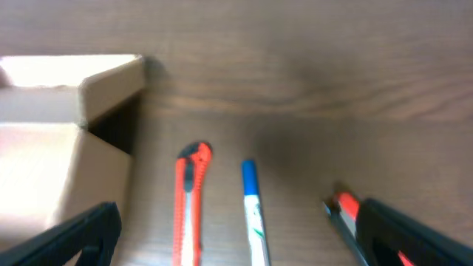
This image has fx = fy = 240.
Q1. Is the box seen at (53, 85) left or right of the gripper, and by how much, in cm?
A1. Close to 24.0 cm to the left.

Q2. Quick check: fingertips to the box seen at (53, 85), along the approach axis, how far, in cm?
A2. 23.6 cm or so.

